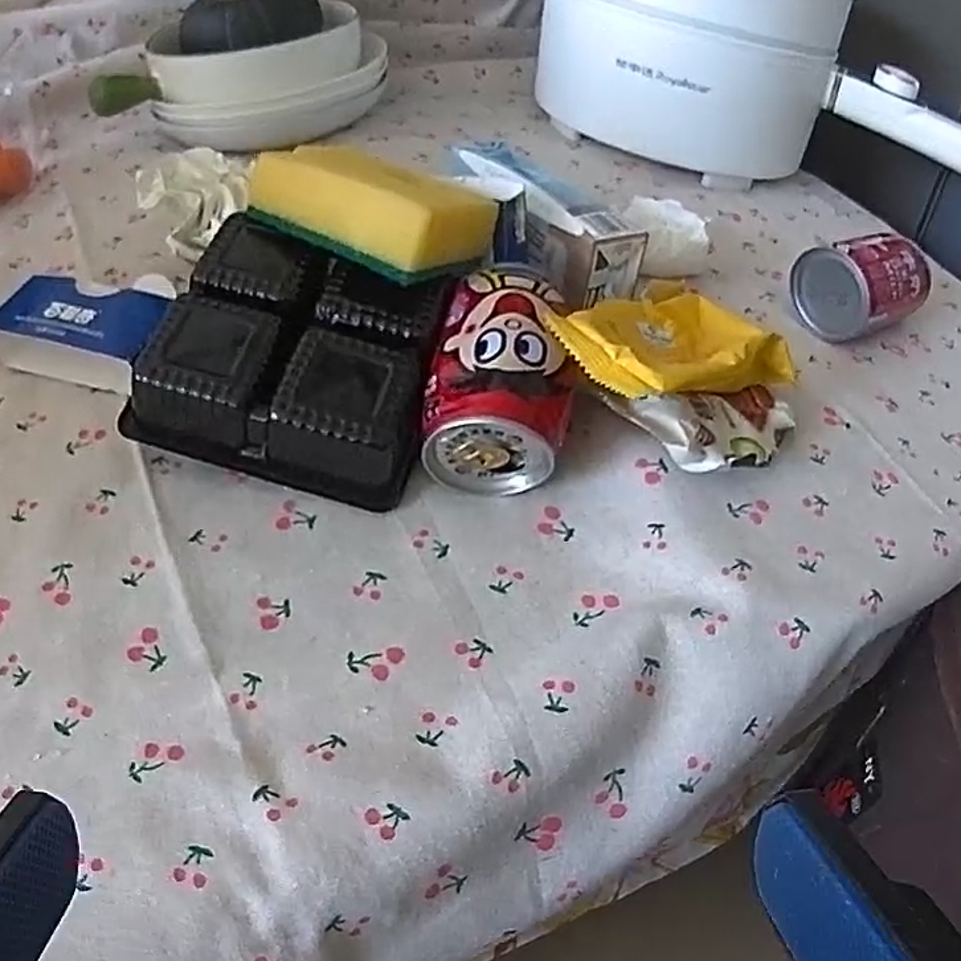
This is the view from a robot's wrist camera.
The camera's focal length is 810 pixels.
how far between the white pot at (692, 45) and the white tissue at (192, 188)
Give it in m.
0.333 metres.
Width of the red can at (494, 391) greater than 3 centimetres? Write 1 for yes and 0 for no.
1
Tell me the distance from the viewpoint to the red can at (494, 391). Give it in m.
0.284 metres.
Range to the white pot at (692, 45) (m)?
0.432 metres.
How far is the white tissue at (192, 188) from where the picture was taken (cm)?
38.9 centimetres.
